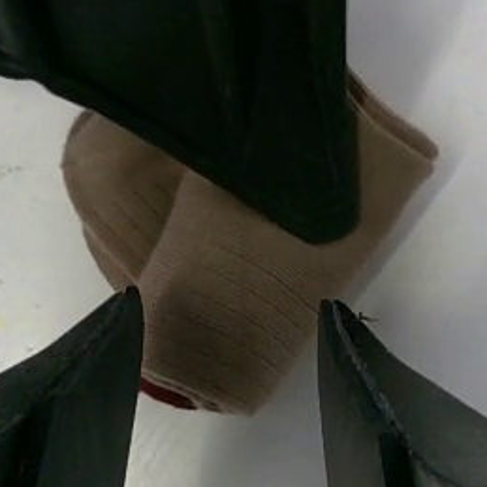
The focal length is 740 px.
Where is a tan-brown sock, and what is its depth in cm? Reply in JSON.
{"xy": [234, 288], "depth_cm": 17.0}
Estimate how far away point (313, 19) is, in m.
0.15
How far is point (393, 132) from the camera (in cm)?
17.4
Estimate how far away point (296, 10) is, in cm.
14.5
